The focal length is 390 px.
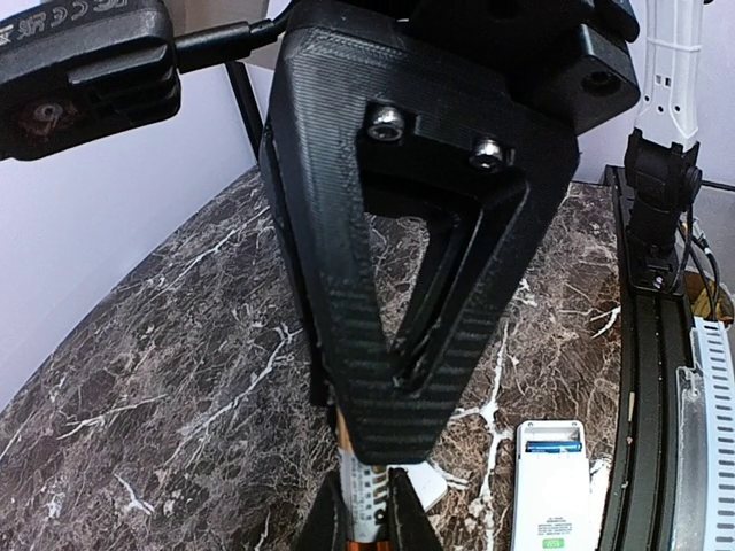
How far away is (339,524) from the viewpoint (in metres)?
0.070

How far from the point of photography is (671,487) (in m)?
0.203

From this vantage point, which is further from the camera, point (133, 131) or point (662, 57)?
point (133, 131)

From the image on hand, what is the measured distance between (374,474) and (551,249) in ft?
1.418

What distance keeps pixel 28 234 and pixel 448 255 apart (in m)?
0.632

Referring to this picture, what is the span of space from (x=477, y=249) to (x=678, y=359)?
0.351 meters

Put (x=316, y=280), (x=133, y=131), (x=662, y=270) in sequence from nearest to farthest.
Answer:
(x=316, y=280), (x=662, y=270), (x=133, y=131)

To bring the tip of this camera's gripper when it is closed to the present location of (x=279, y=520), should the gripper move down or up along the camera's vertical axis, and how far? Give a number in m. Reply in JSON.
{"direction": "down", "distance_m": 0.135}

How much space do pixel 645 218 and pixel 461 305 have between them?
430 mm

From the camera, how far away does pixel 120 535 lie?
258 millimetres

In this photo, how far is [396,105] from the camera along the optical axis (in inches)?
2.42

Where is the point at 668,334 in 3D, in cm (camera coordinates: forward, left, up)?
(30.2, -30.7, -5.7)

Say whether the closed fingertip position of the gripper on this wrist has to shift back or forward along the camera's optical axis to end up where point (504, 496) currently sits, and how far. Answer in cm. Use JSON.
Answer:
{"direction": "forward", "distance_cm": 15.2}

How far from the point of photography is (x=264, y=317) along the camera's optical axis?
446mm

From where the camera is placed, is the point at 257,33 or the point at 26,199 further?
the point at 26,199

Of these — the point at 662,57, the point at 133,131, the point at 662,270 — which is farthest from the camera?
the point at 133,131

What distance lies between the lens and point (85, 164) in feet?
1.699

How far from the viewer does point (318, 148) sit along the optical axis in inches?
2.37

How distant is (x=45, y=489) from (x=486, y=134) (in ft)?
1.667

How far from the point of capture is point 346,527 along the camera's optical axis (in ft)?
0.238

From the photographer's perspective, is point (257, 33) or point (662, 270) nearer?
point (257, 33)

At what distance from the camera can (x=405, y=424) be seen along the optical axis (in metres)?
0.071

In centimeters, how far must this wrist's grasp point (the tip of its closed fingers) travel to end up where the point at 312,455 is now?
23.5

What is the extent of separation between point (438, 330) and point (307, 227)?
0.034 meters

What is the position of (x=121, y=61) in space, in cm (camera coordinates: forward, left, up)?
(6.0, 4.7, 4.3)

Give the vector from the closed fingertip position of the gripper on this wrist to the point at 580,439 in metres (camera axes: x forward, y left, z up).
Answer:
(0.156, -0.166, -0.068)

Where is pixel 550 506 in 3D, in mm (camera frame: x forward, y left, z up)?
(214, -131, -156)
